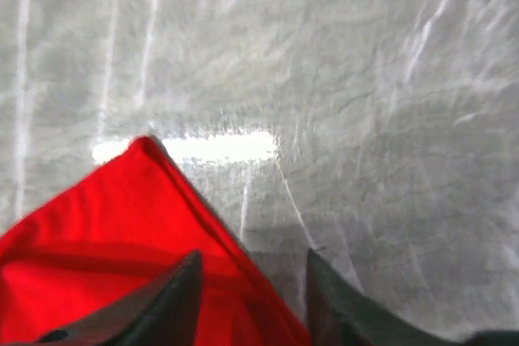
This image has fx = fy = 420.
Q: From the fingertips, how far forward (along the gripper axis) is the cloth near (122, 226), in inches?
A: around 1.0 in
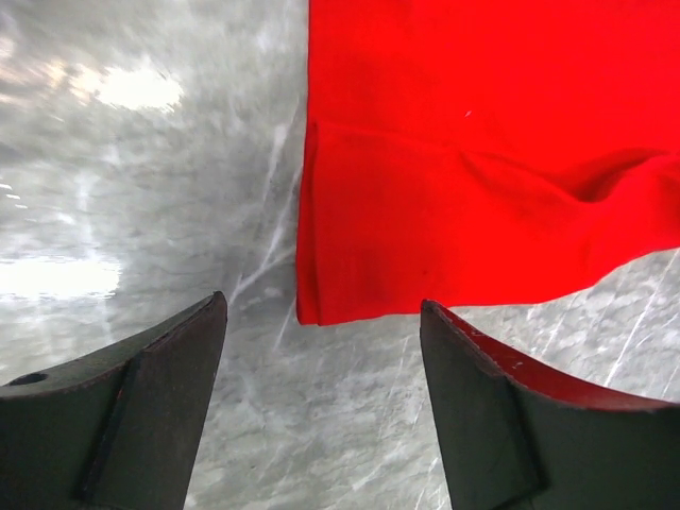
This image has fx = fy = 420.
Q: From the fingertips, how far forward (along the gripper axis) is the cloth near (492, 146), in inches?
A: around 4.2 in
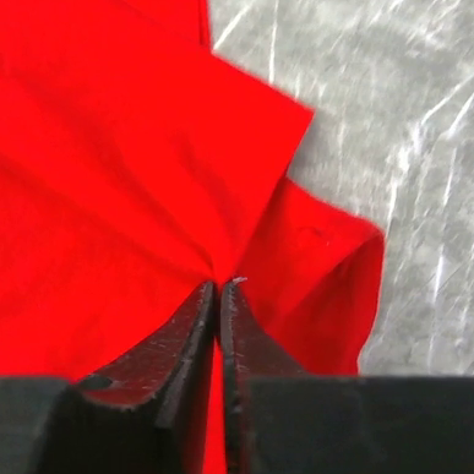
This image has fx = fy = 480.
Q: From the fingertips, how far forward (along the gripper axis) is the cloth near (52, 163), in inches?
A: around 2.3 in
